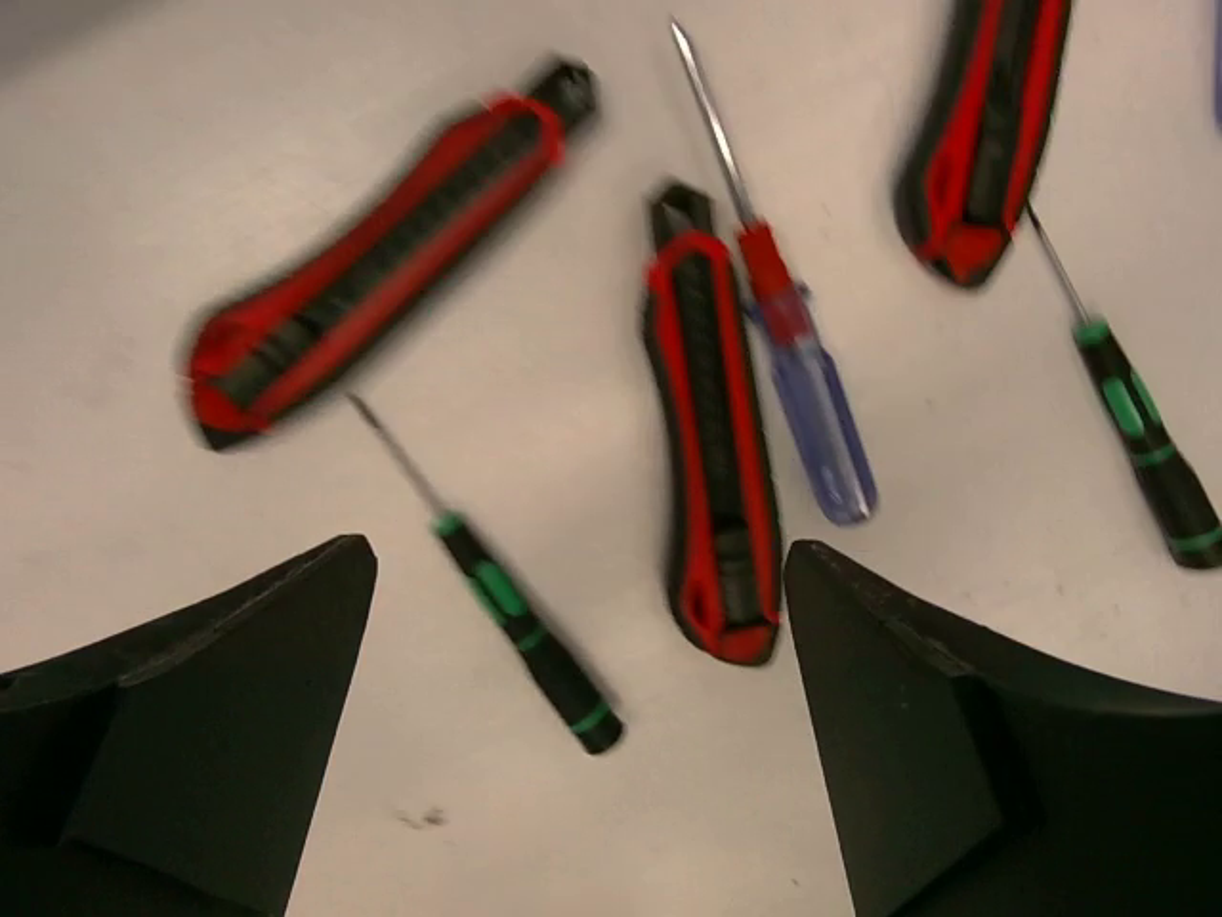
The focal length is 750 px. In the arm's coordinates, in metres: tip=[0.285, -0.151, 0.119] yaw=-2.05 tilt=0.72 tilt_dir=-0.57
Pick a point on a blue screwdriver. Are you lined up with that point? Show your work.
Blue screwdriver: pixel (804, 373)
Spot straight below the gripper: (562, 470)
Offset right in the picture ≈ 0.076 m
Offset up in the picture ≈ 0.033 m
Picture right, in the arm's axes = (cos(yaw), sin(yaw)) = (cos(-2.05), sin(-2.05)) = (-0.461, -0.887)
Picture up, in the arm's axes = (-sin(yaw), cos(yaw)) = (0.887, -0.461)
Move = offset right * picture right + offset up * picture up = 0.076 * (-0.461, -0.887) + 0.033 * (0.887, -0.461) = (-0.006, -0.083) m
Target = tip + move = (0.285, -0.151) + (-0.006, -0.083) = (0.279, -0.234) m
Distance to move = sqrt((-0.006)^2 + (-0.083)^2) = 0.083 m
Lined up (within 0.02 m)? 0.083 >= 0.02, so no
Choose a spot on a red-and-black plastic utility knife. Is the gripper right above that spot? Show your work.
Red-and-black plastic utility knife: pixel (722, 572)
Spot straight below the gripper: (562, 470)
Offset right in the picture ≈ 0.051 m
Offset up in the picture ≈ -0.031 m
Picture right, in the arm's axes = (cos(yaw), sin(yaw)) = (cos(-2.05), sin(-2.05)) = (-0.461, -0.887)
Picture up, in the arm's axes = (-sin(yaw), cos(yaw)) = (0.887, -0.461)
Move = offset right * picture right + offset up * picture up = 0.051 * (-0.461, -0.887) + (-0.031) * (0.887, -0.461) = (-0.051, -0.031) m
Target = tip + move = (0.285, -0.151) + (-0.051, -0.031) = (0.234, -0.182) m
Distance to move = sqrt((-0.051)^2 + (-0.031)^2) = 0.060 m
Lined up (within 0.02 m)? 0.060 >= 0.02, so no
